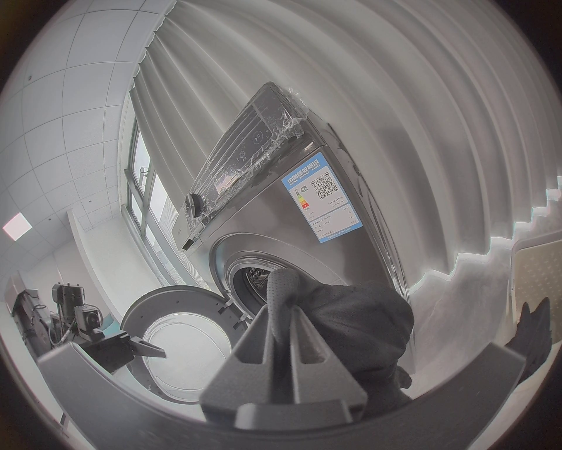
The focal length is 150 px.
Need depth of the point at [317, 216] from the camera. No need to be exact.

21 cm

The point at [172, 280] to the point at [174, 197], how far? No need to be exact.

276 cm

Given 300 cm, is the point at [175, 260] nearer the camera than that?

yes

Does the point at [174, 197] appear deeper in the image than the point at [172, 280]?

no

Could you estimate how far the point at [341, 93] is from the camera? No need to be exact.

44 cm

